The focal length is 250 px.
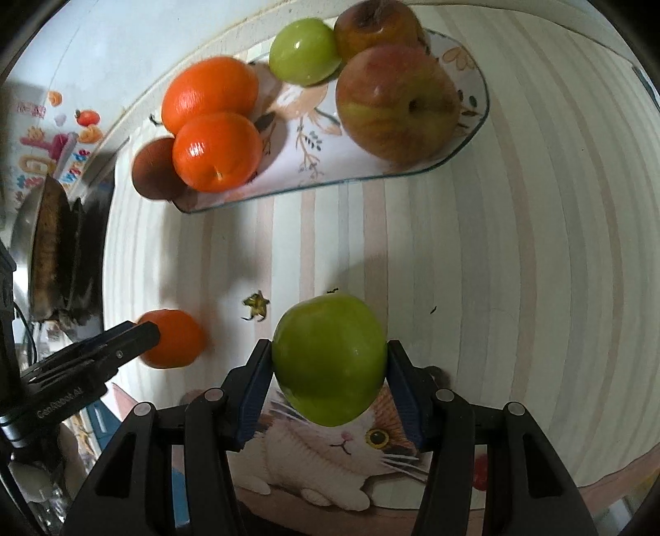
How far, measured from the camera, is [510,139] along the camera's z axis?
11.7 cm

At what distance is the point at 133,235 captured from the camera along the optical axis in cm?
26.8

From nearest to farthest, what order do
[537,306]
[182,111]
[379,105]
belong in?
[379,105], [537,306], [182,111]

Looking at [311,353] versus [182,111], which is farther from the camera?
[182,111]

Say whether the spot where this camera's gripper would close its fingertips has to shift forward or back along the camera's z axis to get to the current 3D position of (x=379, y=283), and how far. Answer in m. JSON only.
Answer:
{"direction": "forward", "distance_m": 0.020}

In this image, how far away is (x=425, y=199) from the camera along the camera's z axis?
14.0 cm

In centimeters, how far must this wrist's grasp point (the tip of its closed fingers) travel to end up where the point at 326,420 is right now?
3.9

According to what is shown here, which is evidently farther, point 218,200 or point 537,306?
point 218,200

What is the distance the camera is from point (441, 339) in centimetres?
13.4

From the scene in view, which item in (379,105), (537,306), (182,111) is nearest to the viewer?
(379,105)

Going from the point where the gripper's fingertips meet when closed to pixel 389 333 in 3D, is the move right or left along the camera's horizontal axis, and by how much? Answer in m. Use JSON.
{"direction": "right", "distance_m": 0.035}

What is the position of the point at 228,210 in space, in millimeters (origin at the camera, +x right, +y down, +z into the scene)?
(-83, -59, 197)

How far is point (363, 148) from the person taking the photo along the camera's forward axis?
117mm

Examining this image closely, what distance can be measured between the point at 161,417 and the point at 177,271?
0.193m

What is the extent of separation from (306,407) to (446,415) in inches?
2.26

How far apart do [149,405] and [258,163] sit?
0.527ft

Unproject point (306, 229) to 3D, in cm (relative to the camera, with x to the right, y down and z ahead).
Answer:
(-1.5, -3.4, 16.8)

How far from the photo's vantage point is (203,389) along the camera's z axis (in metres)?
0.204

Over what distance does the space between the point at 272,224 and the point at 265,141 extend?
2.79 inches

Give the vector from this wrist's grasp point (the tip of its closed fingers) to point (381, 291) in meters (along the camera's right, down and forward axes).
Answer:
(0.030, -0.030, 0.020)

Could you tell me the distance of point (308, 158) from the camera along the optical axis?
161 millimetres

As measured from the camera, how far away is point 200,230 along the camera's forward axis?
0.687 feet

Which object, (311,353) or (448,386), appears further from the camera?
(448,386)

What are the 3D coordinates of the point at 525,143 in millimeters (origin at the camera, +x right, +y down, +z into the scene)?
(131, -91, 113)

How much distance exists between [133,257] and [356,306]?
319mm

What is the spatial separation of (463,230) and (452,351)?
71 millimetres

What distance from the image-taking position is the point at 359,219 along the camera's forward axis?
0.155 metres
